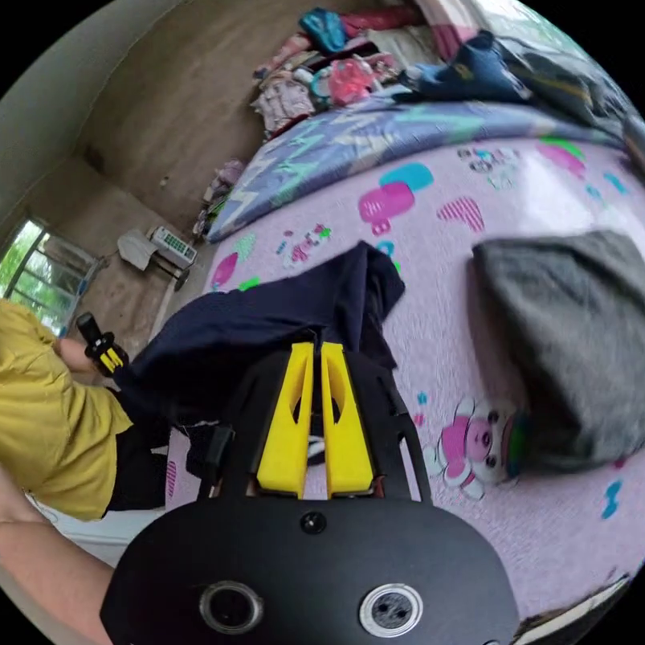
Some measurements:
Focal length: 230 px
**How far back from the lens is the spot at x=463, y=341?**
12.2 inches

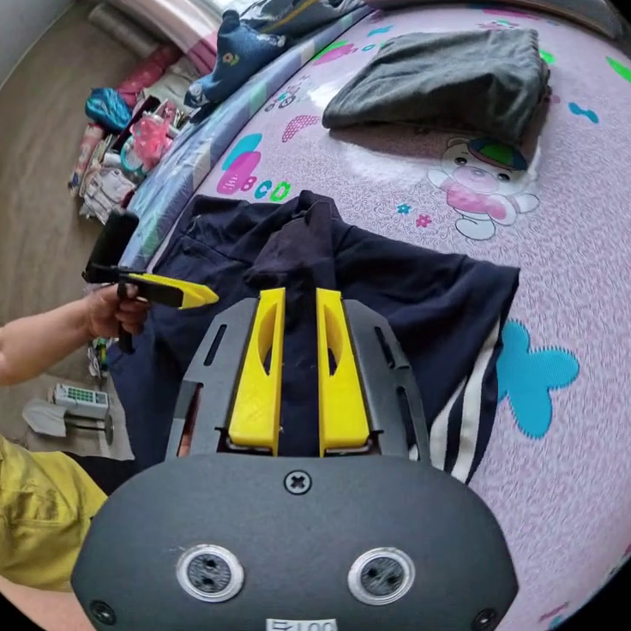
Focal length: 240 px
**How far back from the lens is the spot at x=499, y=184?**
8.6 inches

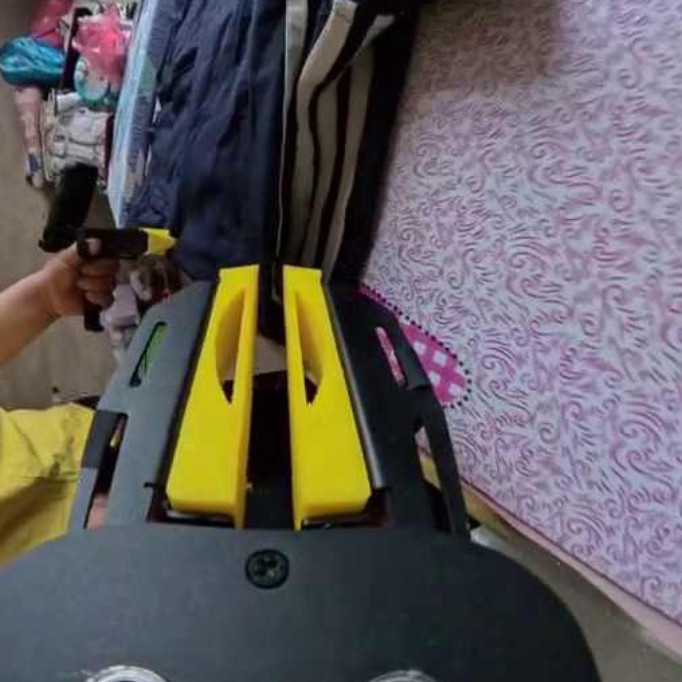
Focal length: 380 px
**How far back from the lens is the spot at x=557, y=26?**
6.2 inches

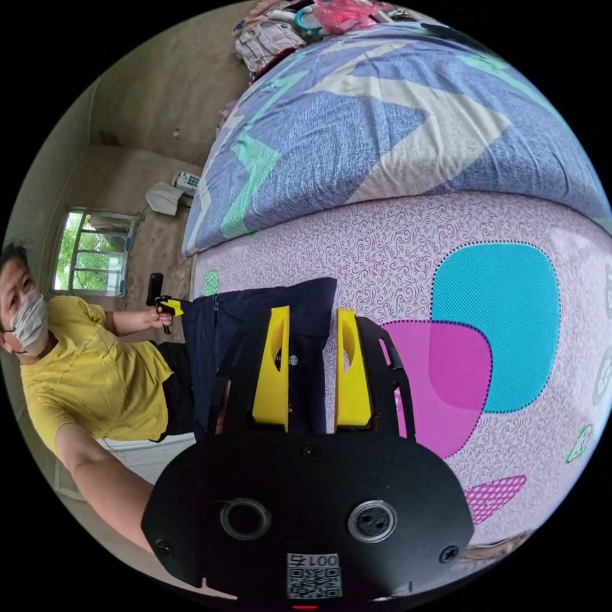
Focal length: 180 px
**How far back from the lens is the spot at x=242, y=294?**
20.3 inches

